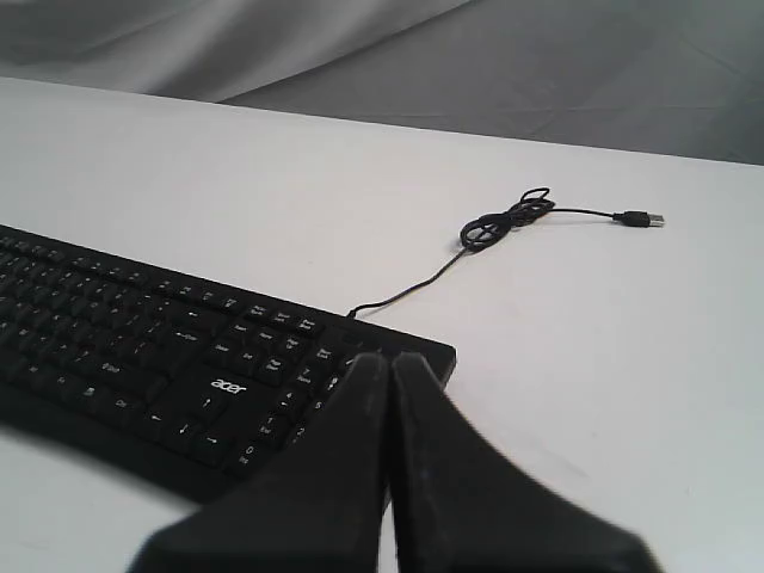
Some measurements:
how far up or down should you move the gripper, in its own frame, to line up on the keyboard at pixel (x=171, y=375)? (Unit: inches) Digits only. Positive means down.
4.3

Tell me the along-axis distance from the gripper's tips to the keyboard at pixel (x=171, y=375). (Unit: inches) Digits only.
7.9

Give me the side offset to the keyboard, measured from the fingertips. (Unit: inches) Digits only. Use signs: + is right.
-4.8

